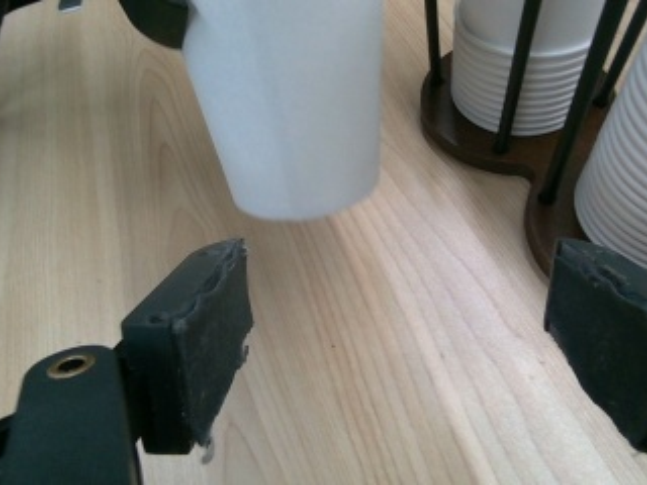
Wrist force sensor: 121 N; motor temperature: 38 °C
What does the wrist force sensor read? The wrist force sensor reads 121 N.
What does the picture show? A robot gripper's dark jaws are open over a light wooden surface, with a white cup-like object ahead and stacks of white cups in a dark holder to the right.
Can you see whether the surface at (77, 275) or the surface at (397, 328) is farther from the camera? the surface at (77, 275)
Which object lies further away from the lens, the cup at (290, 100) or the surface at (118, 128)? the surface at (118, 128)
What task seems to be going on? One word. Grasping
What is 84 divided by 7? 84 divided by 7 is 12.
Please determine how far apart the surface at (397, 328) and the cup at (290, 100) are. 0.117 m
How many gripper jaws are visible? Two jaws
